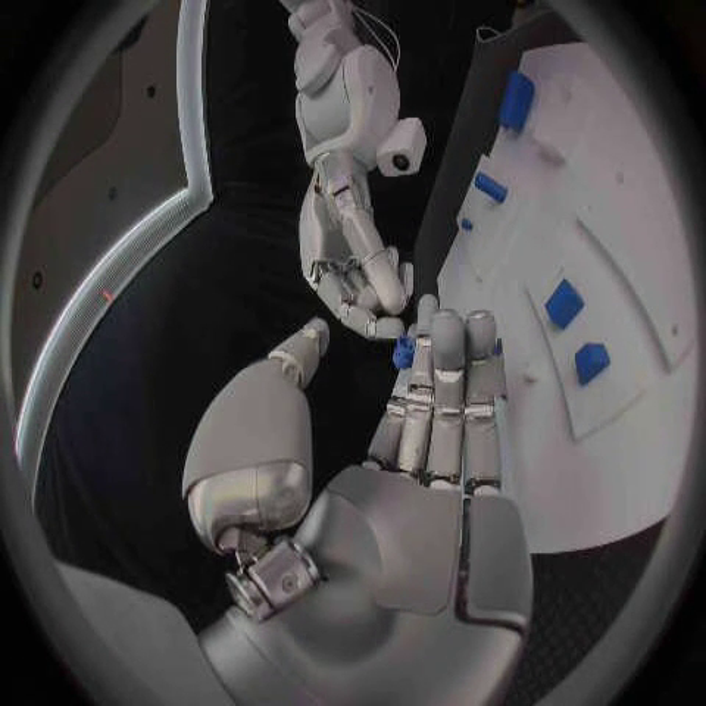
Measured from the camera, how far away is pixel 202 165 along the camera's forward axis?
1.106 meters

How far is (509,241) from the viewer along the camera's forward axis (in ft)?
0.512

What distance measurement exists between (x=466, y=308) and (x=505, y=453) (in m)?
0.166

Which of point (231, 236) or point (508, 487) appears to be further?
point (231, 236)

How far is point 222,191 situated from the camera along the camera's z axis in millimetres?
1384

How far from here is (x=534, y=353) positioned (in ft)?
0.380

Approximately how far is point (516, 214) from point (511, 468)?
19.1 centimetres

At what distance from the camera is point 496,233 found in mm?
181

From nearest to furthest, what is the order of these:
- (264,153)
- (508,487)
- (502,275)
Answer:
(508,487), (502,275), (264,153)

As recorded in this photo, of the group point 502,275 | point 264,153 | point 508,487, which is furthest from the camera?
point 264,153

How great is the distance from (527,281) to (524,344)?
4.5 cm

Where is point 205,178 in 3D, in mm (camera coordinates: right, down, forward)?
(-1326, -1249, 1206)

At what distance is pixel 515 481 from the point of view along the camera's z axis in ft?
0.354

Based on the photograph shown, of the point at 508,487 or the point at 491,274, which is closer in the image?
the point at 508,487

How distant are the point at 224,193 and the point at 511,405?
2.213 metres

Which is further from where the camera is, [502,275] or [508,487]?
[502,275]

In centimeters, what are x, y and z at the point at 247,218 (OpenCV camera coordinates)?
(-91.8, -93.5, 142.4)

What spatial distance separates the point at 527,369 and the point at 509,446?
5.1cm

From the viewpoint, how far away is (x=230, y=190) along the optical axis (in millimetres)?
1359

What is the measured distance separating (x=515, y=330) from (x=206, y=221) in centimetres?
216.0

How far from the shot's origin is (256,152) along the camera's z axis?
1068 mm

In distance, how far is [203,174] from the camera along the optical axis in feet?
3.834

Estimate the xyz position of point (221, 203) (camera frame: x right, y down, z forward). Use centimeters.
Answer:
(-130.5, -118.1, 148.5)
